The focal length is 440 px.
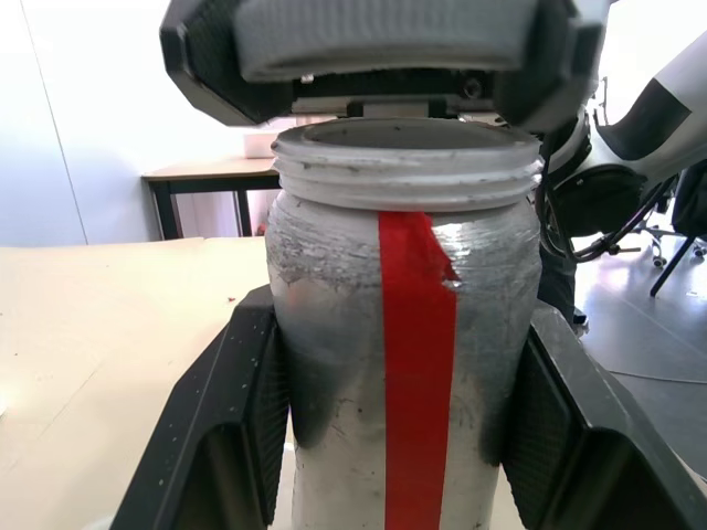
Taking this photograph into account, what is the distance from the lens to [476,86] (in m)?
0.076

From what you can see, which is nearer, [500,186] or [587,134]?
[500,186]

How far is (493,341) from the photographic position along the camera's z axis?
0.208 feet

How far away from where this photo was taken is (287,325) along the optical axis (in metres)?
0.071

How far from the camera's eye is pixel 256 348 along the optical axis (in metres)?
0.069

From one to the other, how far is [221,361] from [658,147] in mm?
318

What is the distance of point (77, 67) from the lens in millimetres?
875

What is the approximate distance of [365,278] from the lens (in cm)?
5.9

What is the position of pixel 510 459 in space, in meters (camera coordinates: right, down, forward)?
(0.028, 0.034, 0.076)

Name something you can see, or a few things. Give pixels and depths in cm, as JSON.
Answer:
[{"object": "jar", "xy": [402, 352], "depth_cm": 6.2}]

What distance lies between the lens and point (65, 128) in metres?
0.846

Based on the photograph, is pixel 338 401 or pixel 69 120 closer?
pixel 338 401

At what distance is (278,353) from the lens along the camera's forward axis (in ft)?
0.246

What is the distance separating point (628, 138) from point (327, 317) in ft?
1.009

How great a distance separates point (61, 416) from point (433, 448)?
330 mm

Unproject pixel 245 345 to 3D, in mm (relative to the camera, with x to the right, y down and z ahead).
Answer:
(-17, 13, 70)

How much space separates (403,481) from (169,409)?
3.9cm
